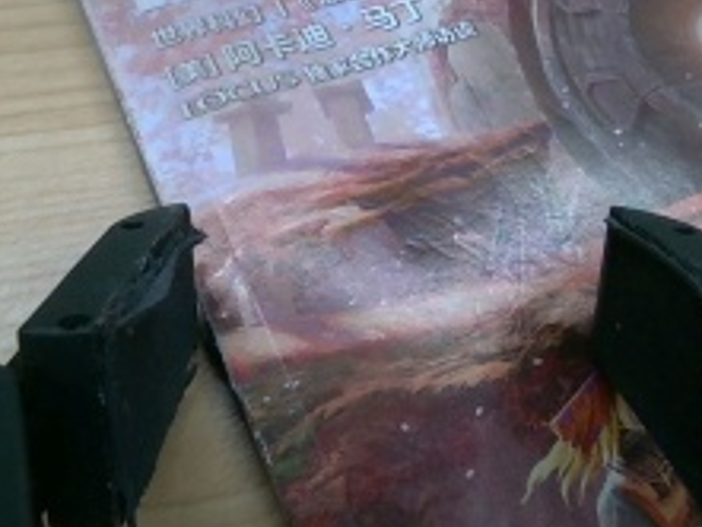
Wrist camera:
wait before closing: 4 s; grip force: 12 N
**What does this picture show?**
A magazine or book with a colourful illustrated cover and Chinese text lies on a light wooden surface between two black gripper fingers.

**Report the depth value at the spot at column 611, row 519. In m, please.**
It's 0.089 m away.

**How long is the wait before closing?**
The wait before closing is 4 seconds.

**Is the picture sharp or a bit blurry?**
A bit blurry

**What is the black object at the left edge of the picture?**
A gripper finger

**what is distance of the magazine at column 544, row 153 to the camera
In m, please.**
Maybe 0.112 m.

